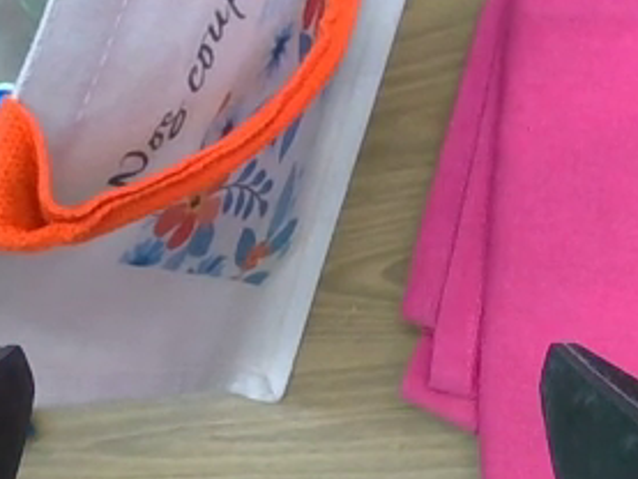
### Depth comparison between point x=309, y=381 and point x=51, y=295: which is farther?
Point x=309, y=381

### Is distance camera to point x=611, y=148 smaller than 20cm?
No

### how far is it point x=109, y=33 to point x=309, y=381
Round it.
25cm

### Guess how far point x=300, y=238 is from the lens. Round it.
45cm

